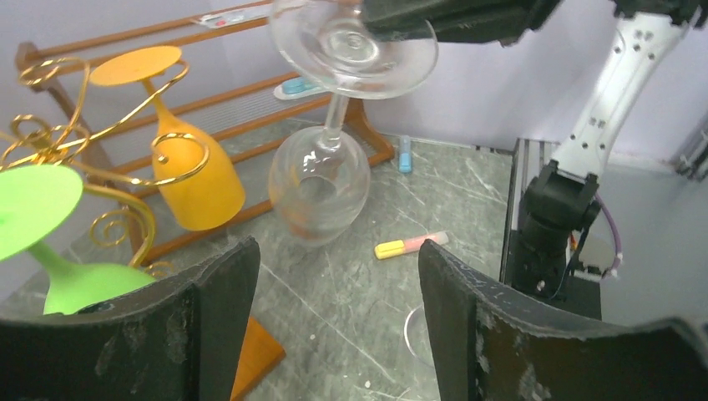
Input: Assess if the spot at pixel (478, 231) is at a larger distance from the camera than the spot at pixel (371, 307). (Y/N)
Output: Y.
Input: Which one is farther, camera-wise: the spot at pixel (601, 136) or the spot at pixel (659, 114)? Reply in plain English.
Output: Between the spot at pixel (659, 114) and the spot at pixel (601, 136), the one that lies farther from the camera is the spot at pixel (659, 114).
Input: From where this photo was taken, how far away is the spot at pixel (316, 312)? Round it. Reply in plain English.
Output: In this image, the depth of the spot at pixel (316, 312) is roughly 0.50 meters.
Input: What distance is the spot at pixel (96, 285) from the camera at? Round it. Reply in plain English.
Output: Seen from the camera, the spot at pixel (96, 285) lies at a depth of 0.23 meters.
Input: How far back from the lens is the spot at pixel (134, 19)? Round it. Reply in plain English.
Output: The camera's distance to the spot at pixel (134, 19) comes out to 0.66 meters.
